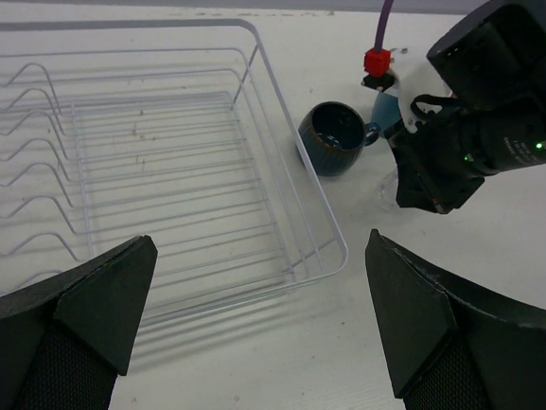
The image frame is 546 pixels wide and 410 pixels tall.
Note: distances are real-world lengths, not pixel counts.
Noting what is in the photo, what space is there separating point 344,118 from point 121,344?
1.350 feet

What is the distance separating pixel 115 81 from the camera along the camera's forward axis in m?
0.48

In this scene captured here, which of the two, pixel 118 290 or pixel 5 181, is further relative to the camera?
pixel 5 181

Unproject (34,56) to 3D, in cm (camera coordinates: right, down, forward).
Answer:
(-30.7, -19.1, 47.1)

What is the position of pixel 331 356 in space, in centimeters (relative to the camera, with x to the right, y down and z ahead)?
(6.2, 15.9, 38.6)

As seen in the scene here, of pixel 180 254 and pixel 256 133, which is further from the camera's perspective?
pixel 256 133

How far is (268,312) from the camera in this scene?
0.39m

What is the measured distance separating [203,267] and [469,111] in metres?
0.29

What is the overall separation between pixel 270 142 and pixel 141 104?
0.17 metres

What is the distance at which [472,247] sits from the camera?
1.605ft

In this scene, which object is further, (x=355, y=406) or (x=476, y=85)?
(x=355, y=406)

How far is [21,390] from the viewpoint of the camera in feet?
0.25

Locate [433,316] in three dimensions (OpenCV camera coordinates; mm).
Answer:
(36, 25, 82)

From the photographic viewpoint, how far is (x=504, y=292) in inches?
18.47

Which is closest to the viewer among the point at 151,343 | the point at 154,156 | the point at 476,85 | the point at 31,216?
the point at 476,85

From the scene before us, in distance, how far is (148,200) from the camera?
1.373 feet

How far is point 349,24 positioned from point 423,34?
152 millimetres

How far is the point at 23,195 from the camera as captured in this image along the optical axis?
0.39 meters

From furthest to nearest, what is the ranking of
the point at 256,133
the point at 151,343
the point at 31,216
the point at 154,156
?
1. the point at 256,133
2. the point at 154,156
3. the point at 31,216
4. the point at 151,343

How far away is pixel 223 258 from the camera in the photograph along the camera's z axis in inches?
16.05

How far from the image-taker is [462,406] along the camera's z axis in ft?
0.24

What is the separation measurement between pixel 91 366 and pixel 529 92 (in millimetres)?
284

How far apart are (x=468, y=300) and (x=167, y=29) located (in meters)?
0.58
